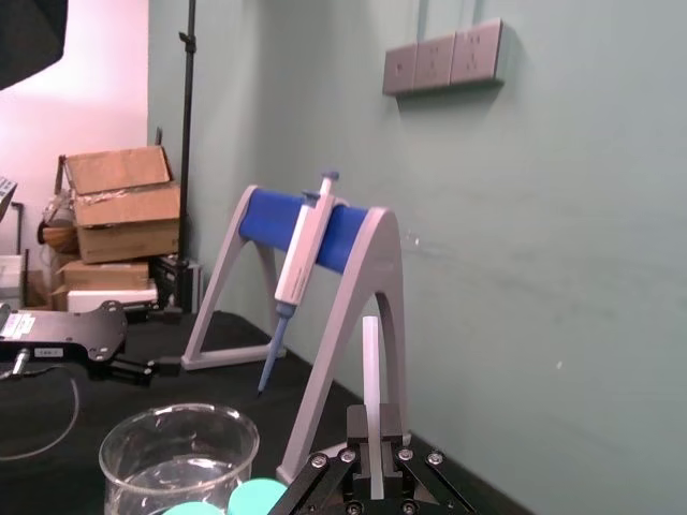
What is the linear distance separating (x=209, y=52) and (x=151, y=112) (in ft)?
2.841

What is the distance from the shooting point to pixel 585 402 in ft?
1.989

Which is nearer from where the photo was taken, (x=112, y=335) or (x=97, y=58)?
(x=112, y=335)

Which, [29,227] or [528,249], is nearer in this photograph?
[528,249]

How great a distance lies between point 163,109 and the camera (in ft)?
7.096

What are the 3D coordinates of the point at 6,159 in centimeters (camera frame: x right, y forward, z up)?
(-166.7, 204.8, 51.4)

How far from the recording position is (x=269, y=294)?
67.0cm

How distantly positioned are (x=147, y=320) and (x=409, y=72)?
2.112 feet

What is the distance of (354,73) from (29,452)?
90.5 centimetres

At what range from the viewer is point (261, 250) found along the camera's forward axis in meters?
0.636

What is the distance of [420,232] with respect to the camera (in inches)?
33.10

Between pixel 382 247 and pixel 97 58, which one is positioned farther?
pixel 97 58

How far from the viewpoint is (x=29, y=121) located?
2.061 m

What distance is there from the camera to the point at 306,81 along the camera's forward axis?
113.1 centimetres

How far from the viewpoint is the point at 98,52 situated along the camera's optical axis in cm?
217.5

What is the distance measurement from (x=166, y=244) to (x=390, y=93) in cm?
129.6

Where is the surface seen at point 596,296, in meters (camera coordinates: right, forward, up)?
(0.349, 0.590, -0.046)
